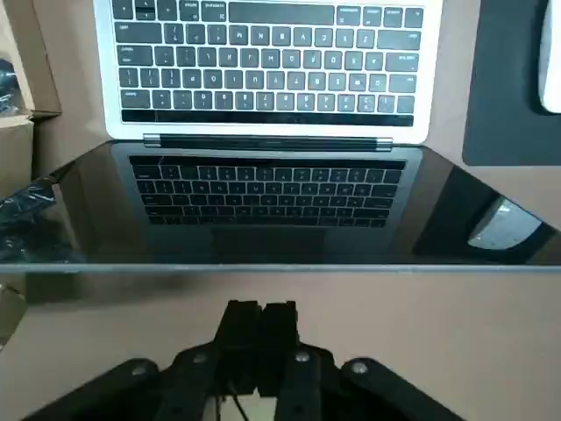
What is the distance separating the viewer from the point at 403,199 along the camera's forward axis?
0.688ft

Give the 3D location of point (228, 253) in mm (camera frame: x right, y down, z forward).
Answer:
(-24, 17, 147)

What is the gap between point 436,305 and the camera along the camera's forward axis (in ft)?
1.25

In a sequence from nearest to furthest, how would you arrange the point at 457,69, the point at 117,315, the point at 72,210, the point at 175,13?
the point at 72,210 < the point at 175,13 < the point at 457,69 < the point at 117,315

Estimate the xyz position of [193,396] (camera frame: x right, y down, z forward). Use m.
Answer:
(-0.022, 0.045, 0.083)

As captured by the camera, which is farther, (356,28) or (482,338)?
(482,338)

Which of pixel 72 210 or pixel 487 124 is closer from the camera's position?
pixel 72 210

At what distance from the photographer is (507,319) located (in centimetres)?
38.8

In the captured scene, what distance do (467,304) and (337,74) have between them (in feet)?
0.95

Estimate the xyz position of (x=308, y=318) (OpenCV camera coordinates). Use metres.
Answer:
(0.028, 0.117, 0.378)

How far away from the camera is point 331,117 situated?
321 mm

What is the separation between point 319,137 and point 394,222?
167 millimetres

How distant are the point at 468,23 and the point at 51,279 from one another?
19.13 inches

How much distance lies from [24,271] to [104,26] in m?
0.25

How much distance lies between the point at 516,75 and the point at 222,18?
282 mm

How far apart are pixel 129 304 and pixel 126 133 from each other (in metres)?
0.18

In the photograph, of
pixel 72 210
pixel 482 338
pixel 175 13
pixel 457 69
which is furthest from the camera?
pixel 482 338

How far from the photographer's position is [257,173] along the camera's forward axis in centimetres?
24.9

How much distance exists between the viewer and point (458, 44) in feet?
1.03

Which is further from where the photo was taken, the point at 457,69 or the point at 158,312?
the point at 158,312

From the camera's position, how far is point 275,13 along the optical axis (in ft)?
0.97

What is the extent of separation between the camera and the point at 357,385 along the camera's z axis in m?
0.09

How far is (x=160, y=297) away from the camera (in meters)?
0.37
